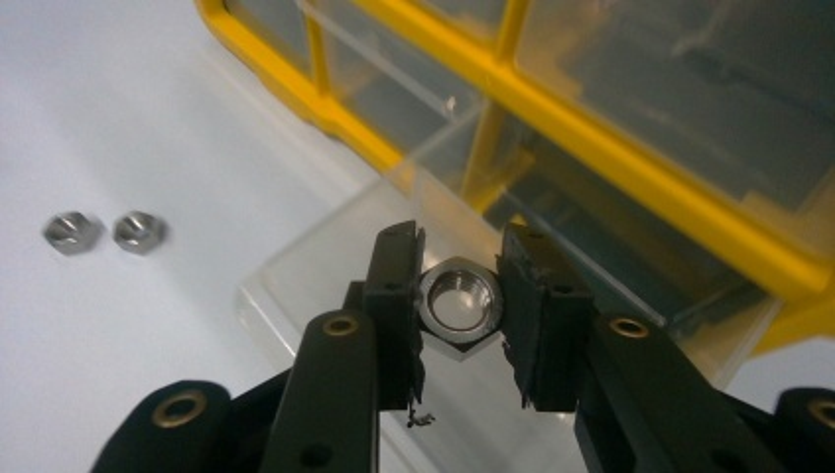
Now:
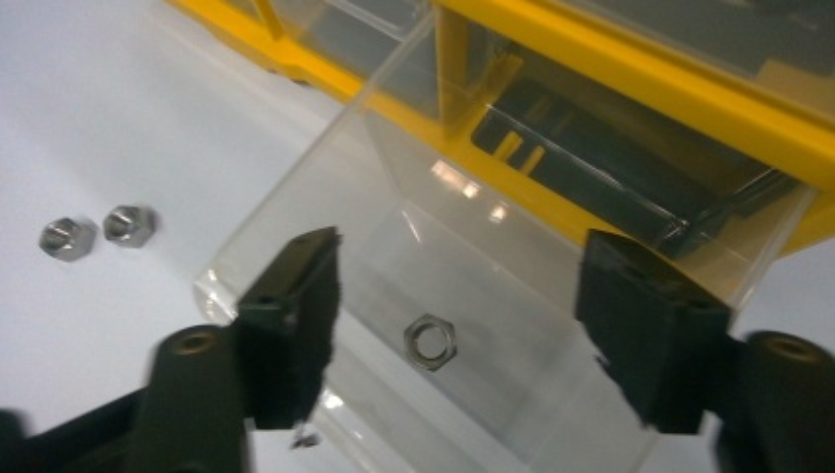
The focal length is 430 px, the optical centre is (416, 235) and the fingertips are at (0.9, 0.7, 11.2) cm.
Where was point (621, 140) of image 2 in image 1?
[614, 239]
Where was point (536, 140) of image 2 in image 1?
[540, 226]
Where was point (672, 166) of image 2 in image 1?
[657, 268]
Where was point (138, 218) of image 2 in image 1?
[151, 226]
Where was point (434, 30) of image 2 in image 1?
[478, 119]
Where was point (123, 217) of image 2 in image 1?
[136, 222]
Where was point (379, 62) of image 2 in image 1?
[422, 136]
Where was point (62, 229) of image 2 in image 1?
[70, 222]
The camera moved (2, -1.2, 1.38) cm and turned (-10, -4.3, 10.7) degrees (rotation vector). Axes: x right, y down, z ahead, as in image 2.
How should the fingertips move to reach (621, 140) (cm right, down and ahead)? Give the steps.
Same point in image 1: (614, 239)
Lens distortion: small
Without the rotation = (614, 239) rotated by (10, 4.3, -10.7) degrees = (649, 120)
Shift in x = 649 - 621 = 28 px
Pixels from centre = 649 - 416 = 233 px
Depth = (focal length × move right - pixels from centre × move ahead) / shift = (430 × 2 - 233 × 1.38) / 28 = (860 - 321.54) / 28 = 538.46 / 28 = 19.2 cm
Right of the camera = (x - centre x) × depth / focal length = (621 - 416) × 19.2 / 430 = 9.2 cm
Down from the camera = (y - centre y) × depth / focal length = (140 - 235) × 19.2 / 430 = -4.2 cm
From the fingertips = (right, down, depth) - fingertips = (9.2, -4.2, 19.2) - (0.9, 0.7, 11.2) = (8.3, -4.9, 8.0) cm
Between the fingers? no
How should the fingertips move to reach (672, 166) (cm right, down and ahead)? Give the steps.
Same point in image 1: (657, 268)
Lens distortion: small
Without the rotation = (657, 268) rotated by (10, 4.3, -10.7) degrees = (699, 142)
Shift in x = 699 - 672 = 27 px
Pixels from centre = 699 - 416 = 283 px
Depth = (focal length × move right - pixels from centre × move ahead) / shift = (430 × 2 - 283 × 1.38) / 27 = (860 - 390.54) / 27 = 469.46 / 27 = 17.4 cm
Right of the camera = (x - centre x) × depth / focal length = (672 - 416) × 17.4 / 430 = 10.4 cm
Down from the camera = (y - centre y) × depth / focal length = (166 - 235) × 17.4 / 430 = -2.8 cm
From the fingertips = (right, down, depth) - fingertips = (10.4, -2.8, 17.4) - (0.9, 0.7, 11.2) = (9.5, -3.5, 6.2) cm
Between the fingers? no
